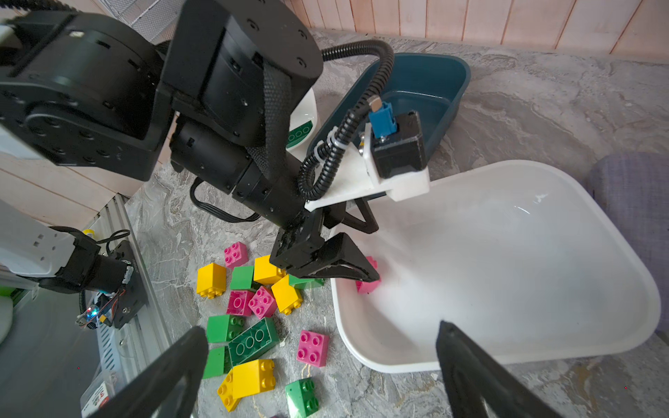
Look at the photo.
the depth at the green brick at x=259, y=338? Give it in cm. Digits only. -> 31.1
Can you estimate how wide the green brick at x=259, y=338 actually is? Give it in cm. Digits only. -> 3.9
real length of the green brick at x=259, y=338? Give it in cm. Digits only. -> 7.2
How wide is the pink lego at x=312, y=349 where the fingers would close on it? Give it in cm. Digits only. -> 3.5
How long is it, the yellow brick at x=254, y=375? Give it in cm. Digits only. -> 4.8
Need depth of the pink lego at x=312, y=349 from the camera. Give it in cm. Digits only. -> 27.9
